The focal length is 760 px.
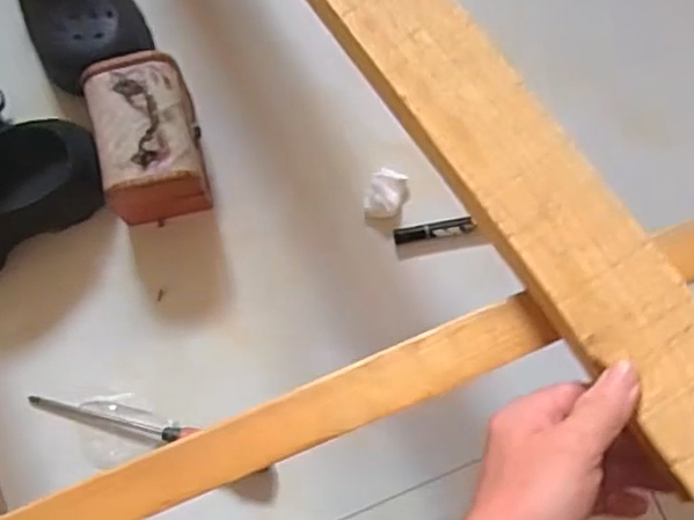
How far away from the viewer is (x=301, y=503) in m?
0.70

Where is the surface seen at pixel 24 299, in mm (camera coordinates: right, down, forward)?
(-329, 42, 750)

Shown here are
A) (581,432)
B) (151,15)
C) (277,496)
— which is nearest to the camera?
(581,432)

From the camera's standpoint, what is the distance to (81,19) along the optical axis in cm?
70.3

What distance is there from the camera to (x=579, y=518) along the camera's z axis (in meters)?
0.37

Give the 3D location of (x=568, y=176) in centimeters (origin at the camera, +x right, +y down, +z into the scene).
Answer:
(12.7, -4.5, 46.0)

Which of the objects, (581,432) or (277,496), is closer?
(581,432)

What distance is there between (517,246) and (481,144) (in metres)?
0.07

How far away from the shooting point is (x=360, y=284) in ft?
2.45

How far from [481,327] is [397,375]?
59 millimetres

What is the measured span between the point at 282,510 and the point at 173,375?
0.17m

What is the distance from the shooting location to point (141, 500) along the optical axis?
0.44m

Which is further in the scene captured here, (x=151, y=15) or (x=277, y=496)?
(x=151, y=15)

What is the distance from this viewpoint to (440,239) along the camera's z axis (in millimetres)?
743

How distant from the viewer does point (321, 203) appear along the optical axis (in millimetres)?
750

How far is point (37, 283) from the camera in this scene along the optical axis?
0.75 meters

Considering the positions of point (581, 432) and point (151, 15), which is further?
point (151, 15)

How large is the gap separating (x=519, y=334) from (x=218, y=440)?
0.20 metres

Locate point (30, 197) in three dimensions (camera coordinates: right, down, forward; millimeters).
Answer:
(-294, -56, 694)

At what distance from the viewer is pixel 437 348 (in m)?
0.47

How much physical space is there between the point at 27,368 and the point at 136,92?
28.4 cm

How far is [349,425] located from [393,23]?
254 millimetres

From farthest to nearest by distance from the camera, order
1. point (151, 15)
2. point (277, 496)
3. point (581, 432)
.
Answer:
point (151, 15)
point (277, 496)
point (581, 432)
